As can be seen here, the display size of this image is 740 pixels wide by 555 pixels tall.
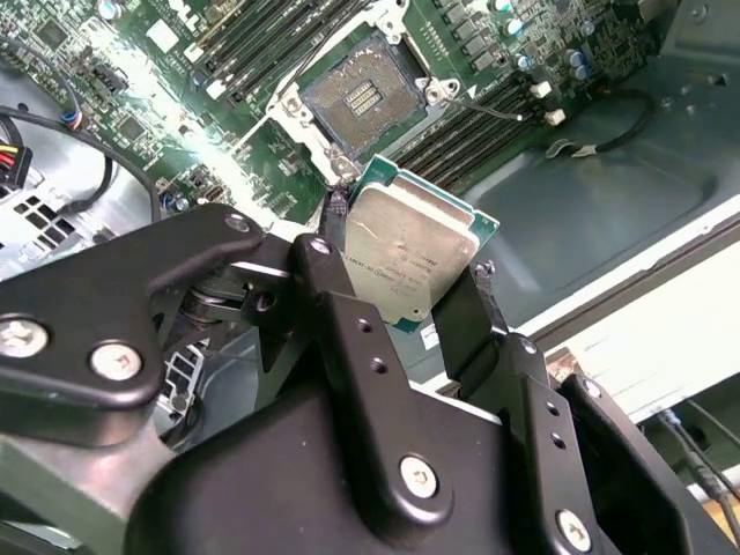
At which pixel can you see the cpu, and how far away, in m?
[411, 243], 0.146 m

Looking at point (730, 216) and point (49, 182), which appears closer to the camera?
point (730, 216)

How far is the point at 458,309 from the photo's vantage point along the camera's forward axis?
0.487 ft

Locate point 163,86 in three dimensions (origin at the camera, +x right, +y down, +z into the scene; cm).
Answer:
(-11.9, -10.9, 26.4)

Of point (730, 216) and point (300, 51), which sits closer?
point (730, 216)

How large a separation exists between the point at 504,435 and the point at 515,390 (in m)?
0.01

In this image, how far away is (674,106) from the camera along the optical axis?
0.24m

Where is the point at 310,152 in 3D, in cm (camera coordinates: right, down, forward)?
(-3.7, -7.7, 29.1)

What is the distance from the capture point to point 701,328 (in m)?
0.43

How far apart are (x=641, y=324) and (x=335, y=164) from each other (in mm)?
327

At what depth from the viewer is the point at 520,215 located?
265 millimetres

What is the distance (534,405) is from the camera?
0.10 m

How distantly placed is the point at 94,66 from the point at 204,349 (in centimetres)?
20.1

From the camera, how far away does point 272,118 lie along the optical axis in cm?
27.8

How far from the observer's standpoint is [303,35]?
0.25m

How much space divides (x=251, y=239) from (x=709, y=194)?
0.19 meters

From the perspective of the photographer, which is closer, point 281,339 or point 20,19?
point 281,339

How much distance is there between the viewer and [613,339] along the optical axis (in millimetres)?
430
